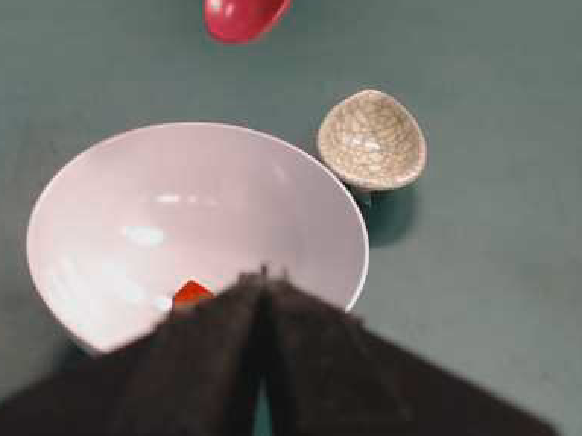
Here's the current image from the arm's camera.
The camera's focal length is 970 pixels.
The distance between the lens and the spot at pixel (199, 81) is 62 cm.
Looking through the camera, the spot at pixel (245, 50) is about 65 cm away.
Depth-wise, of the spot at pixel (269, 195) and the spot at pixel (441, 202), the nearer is the spot at pixel (269, 195).
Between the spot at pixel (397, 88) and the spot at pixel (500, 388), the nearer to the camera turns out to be the spot at pixel (500, 388).
